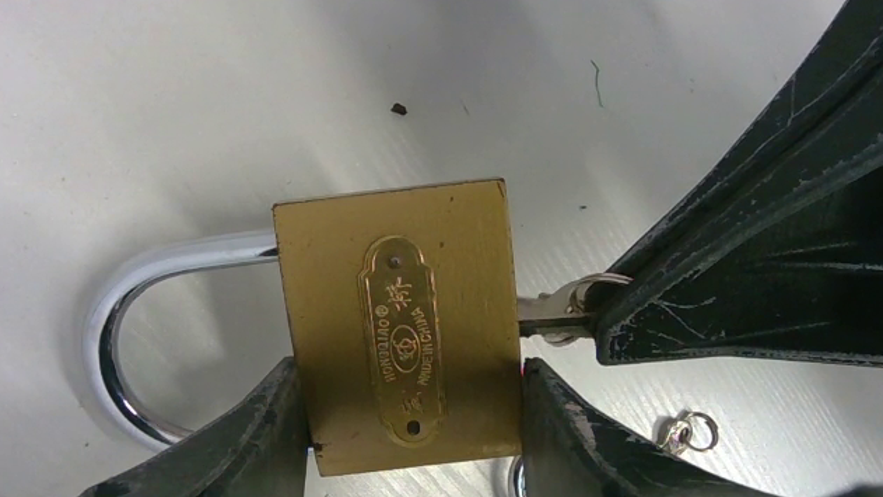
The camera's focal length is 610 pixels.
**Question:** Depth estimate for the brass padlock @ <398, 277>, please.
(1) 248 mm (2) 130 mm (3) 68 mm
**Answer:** 2

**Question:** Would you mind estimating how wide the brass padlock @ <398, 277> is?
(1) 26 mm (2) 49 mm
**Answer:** 2

